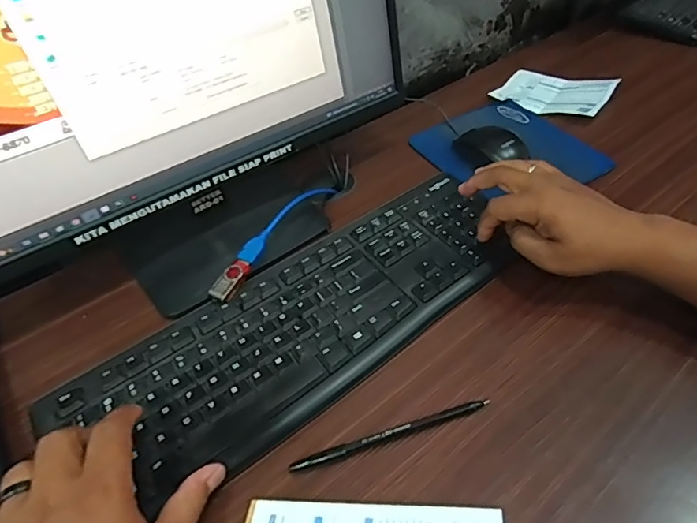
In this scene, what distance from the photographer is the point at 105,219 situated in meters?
0.47

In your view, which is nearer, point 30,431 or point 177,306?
point 30,431

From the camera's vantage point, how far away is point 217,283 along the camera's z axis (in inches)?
18.82

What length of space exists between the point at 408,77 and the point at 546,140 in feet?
0.79

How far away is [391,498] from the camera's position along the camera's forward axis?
34.5 centimetres

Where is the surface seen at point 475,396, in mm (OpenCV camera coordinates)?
(100, 105, 384)

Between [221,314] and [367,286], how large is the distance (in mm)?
133

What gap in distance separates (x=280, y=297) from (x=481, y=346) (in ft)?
0.61

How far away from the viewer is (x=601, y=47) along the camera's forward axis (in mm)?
832

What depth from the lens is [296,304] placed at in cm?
45.9

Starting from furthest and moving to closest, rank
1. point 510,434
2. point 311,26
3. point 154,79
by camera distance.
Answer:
point 311,26
point 154,79
point 510,434

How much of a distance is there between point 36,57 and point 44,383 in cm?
27.0

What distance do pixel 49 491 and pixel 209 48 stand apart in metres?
0.34

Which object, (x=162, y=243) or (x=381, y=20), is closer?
(x=381, y=20)

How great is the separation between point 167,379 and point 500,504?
27.2 cm

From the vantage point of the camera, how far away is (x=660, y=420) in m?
0.36

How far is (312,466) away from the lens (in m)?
0.37

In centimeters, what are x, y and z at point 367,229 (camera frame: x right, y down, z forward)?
(2.2, -3.5, 51.3)

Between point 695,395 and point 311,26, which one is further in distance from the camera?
point 311,26

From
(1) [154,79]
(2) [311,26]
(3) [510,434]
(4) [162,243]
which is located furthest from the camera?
(4) [162,243]

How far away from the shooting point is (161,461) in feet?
1.25

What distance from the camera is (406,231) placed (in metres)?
0.50

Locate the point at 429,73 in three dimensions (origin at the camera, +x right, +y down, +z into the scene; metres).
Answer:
(0.130, -0.301, 0.755)
